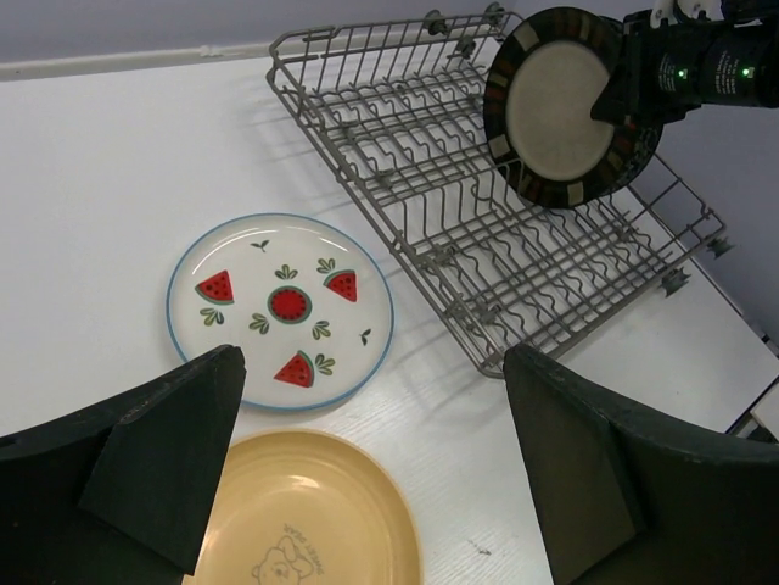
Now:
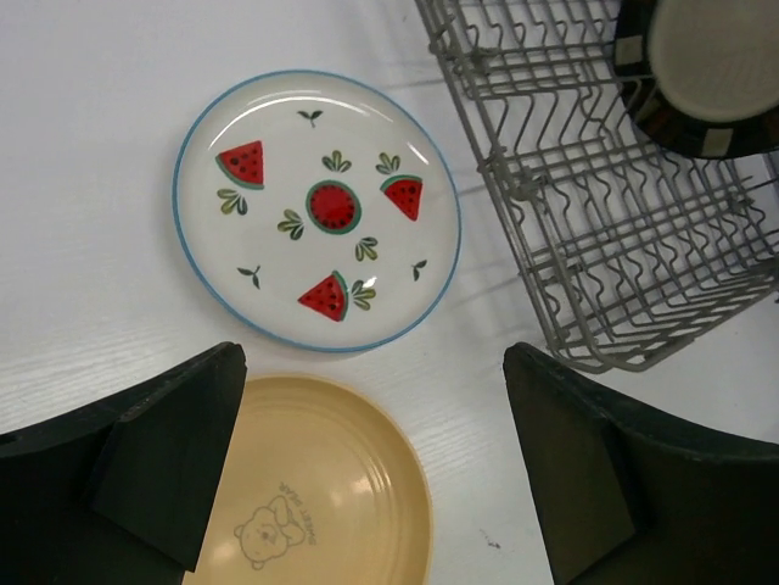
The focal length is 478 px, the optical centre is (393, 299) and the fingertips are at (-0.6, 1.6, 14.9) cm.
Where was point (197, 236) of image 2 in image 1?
[189, 346]
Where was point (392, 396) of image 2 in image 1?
[364, 437]
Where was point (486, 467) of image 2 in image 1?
[459, 485]
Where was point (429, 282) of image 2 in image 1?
[375, 344]
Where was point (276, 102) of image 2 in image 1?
[234, 240]
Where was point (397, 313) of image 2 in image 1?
[355, 372]
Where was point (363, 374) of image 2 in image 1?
[336, 425]
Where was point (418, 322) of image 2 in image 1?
[372, 375]
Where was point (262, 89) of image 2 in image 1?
[222, 234]
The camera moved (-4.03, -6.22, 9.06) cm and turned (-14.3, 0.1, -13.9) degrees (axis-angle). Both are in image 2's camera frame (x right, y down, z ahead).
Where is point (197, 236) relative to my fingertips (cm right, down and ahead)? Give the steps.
In image 1: (189, 346)
Lens distortion: small
Corrected for the turn = (189, 346) rotated by (14.3, -0.1, 13.9) degrees = (193, 175)
Disparity in y = 175 - 236 = -61 px
Pixels from centre = 175 - 299 = -124 px
Depth = (focal length · move down - pixels from centre · move ahead) / disparity = (478 · (-6.22) - (-124) · 9.06) / (-61) = (-2973.16 - (-1123.44)) / (-61) = -1849.72 / (-61) = 30.3 cm
Right of the camera = (x - centre x) · depth / focal length = (197 - 393) · 30.3 / 478 = -12.4 cm
Down from the camera = (y - centre y) · depth / focal length = (236 - 299) · 30.3 / 478 = -4.0 cm
From the fingertips = (right, down, depth) - fingertips = (-12.4, -4.0, 30.3) - (-0.6, 1.6, 14.9) = (-11.8, -5.6, 15.4) cm
Would the fingertips close on that exact spot? no
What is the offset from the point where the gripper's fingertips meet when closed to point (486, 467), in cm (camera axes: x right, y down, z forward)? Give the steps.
In image 1: (459, 485)
Lens distortion: small
Corrected for the turn = (459, 485) rotated by (14.3, -0.1, 13.9) degrees = (424, 368)
Disparity in y = 368 - 467 = -99 px
Pixels from centre = 368 - 299 = 69 px
Depth = (focal length · move down - pixels from centre · move ahead) / disparity = (478 · (-6.22) - 69 · 9.06) / (-99) = (-2973.16 - 625.14) / (-99) = -3598.3 / (-99) = 36.3 cm
Right of the camera = (x - centre x) · depth / focal length = (486 - 393) · 36.3 / 478 = 7.1 cm
Down from the camera = (y - centre y) · depth / focal length = (467 - 299) · 36.3 / 478 = 12.8 cm
From the fingertips = (right, down, depth) - fingertips = (7.1, 12.8, 36.3) - (-0.6, 1.6, 14.9) = (7.7, 11.2, 21.4) cm
Would the fingertips close on that exact spot? no
